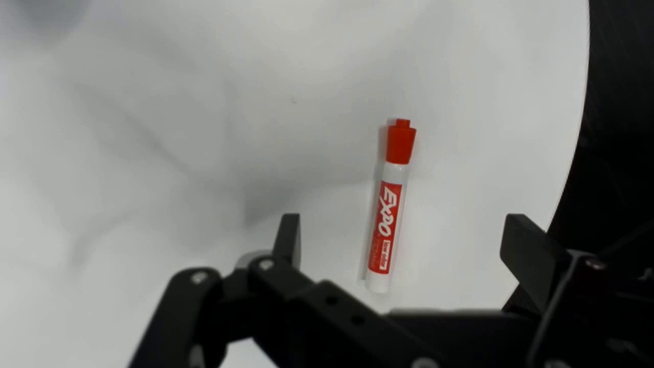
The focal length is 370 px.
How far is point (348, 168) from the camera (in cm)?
25.7
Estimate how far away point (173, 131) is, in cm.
24.1
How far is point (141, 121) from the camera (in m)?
0.238
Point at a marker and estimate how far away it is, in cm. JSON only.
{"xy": [400, 131], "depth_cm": 24.1}
